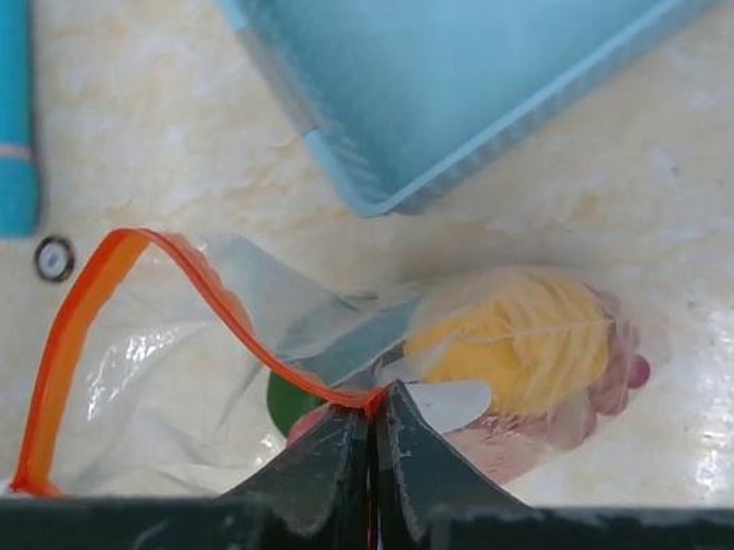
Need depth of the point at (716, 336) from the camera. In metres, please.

0.359 m

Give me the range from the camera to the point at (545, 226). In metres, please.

0.392 m

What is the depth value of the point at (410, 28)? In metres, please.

0.422 m

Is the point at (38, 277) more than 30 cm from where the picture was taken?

Yes

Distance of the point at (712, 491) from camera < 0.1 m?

No

